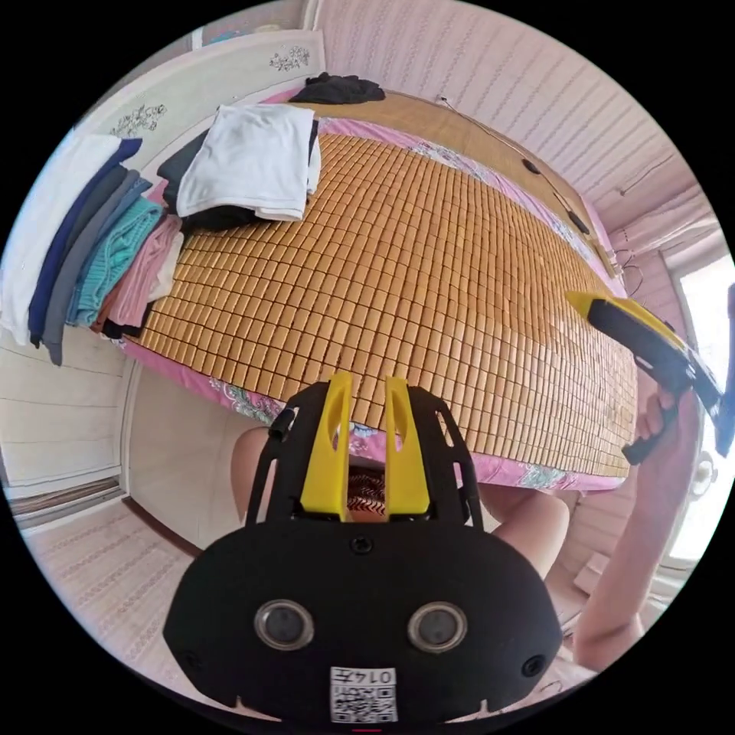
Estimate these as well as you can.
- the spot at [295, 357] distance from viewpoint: 36.2 cm
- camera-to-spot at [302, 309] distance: 37.4 cm
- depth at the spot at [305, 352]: 36.5 cm
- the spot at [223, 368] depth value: 34.3 cm
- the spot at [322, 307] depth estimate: 38.0 cm
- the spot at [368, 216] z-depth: 42.4 cm
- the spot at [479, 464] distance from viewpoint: 39.6 cm
